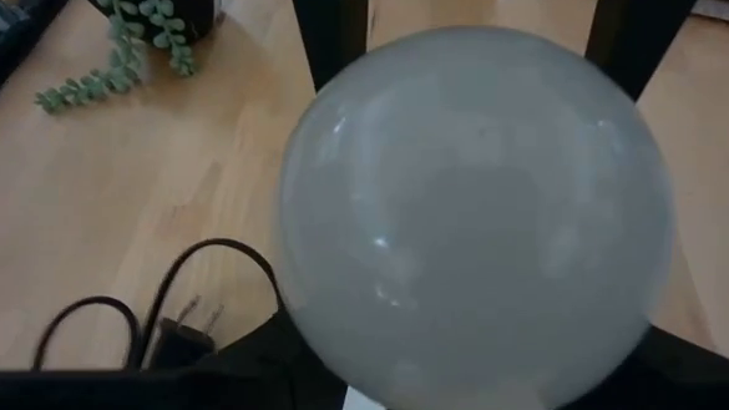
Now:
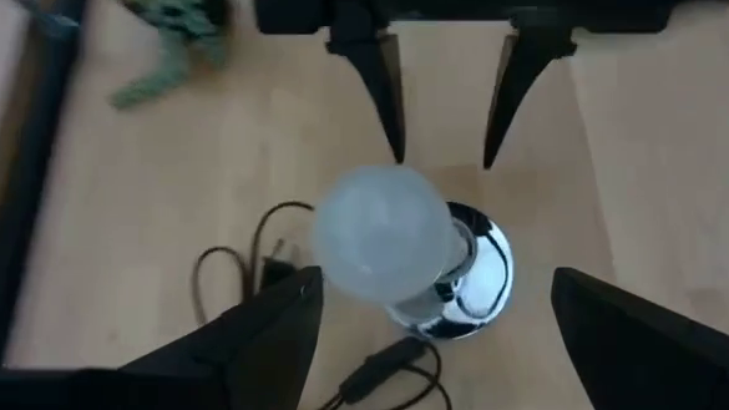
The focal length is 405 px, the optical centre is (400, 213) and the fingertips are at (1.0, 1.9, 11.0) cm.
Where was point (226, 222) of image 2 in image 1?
[136, 263]
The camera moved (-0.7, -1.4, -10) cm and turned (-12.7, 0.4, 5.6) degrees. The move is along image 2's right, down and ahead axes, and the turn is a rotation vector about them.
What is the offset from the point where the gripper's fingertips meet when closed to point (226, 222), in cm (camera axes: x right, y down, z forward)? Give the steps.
Match in image 1: (136, 263)
Lens distortion: small
Without the rotation = (136, 263) rotated by (12.7, -0.4, -5.6) degrees = (136, 199)
Disparity in x = 136 - 226 = -90 px
Pixels from centre = 136 - 400 = -264 px
Depth = (focal length * move right - pixels from centre * move ahead) / disparity = (405 * (-0.7) - (-264) * (-10)) / (-90) = (-283.5 - 2640) / (-90) = -2923.5 / (-90) = 32.5 cm
Right of the camera ~ -14.1 cm
Down from the camera ~ 0.7 cm
Offset = (right, down, depth) - fingertips = (-14.1, 0.7, 32.5) - (1.0, 1.9, 11.0) = (-15.1, -1.2, 21.5) cm
Between the fingers? no
